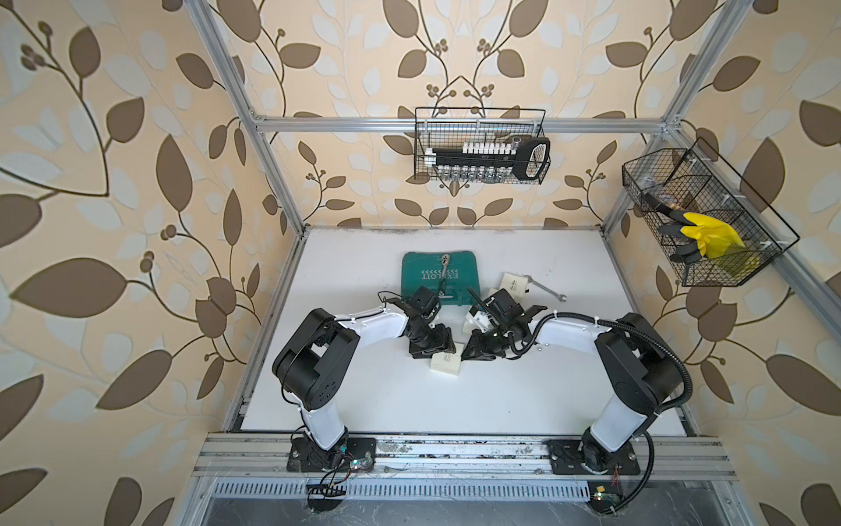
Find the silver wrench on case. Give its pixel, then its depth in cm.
(445, 259), 104.8 cm
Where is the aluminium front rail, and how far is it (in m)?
(219, 457), 0.759 m
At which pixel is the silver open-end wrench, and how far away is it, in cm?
(562, 297), 103.2 cm
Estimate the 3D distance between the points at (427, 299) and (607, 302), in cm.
62.5
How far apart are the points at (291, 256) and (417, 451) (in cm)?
81.9
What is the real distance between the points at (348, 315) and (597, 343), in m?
0.405
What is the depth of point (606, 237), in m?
1.262
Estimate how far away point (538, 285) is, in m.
1.061
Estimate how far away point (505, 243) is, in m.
1.223
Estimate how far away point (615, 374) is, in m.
0.488
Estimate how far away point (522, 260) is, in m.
1.123
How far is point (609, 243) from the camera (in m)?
1.245
